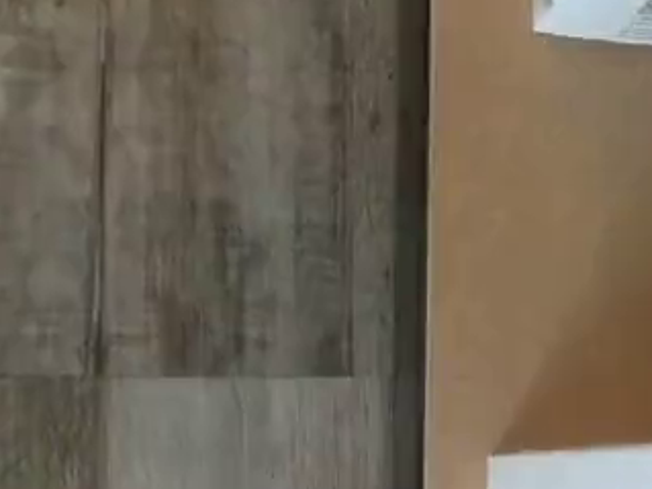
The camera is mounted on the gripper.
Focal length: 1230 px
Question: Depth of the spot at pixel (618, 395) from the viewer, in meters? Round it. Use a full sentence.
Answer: Measured from the camera, the spot at pixel (618, 395) is 0.36 m away.

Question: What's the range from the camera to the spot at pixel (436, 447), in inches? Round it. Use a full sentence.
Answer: The spot at pixel (436, 447) appears at a camera distance of 14 in.

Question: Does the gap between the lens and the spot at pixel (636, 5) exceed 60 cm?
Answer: no

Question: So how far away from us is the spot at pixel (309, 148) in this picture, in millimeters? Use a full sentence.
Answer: The distance from the camera to the spot at pixel (309, 148) is 446 mm.

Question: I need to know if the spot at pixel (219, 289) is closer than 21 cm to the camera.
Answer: no

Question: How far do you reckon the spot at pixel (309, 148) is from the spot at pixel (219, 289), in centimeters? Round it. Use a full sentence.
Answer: The distance separating the spot at pixel (309, 148) and the spot at pixel (219, 289) is roughly 6 cm.

